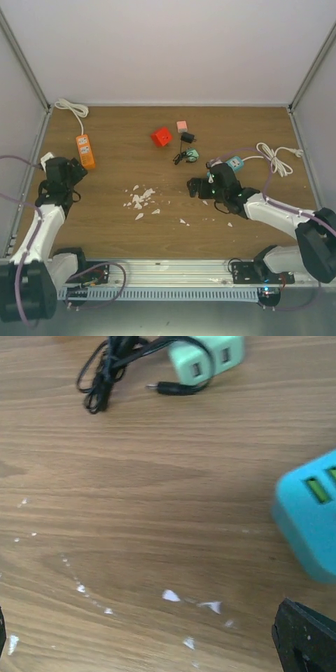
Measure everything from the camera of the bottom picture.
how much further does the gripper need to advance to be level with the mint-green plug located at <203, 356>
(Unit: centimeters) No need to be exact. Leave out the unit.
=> 12
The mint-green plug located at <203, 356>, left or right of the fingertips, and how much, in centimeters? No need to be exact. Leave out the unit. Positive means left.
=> -4
